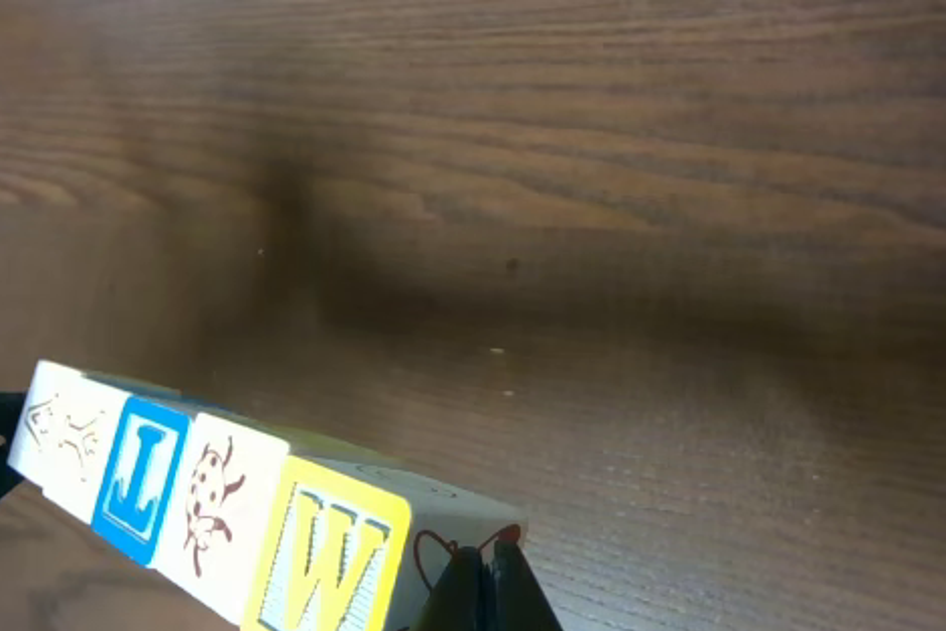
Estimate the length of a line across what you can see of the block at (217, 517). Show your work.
Actual size: about 3.2 cm
Opposite edges: (195, 595), (243, 427)
Size in the image = sqrt((243 - 195)^2 + (595 - 427)^2) = 175 px
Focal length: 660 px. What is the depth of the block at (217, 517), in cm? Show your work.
Distance from the camera = focal length * actual size / size in the image = 660 * 3.2 / 175 = 12.1 cm
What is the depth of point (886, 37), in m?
0.222
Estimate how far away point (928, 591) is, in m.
0.183
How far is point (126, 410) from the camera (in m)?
0.147
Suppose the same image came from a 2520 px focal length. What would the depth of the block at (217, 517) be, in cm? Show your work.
Distance from the camera = focal length * actual size / size in the image = 2520 * 3.2 / 175 = 46.1 cm
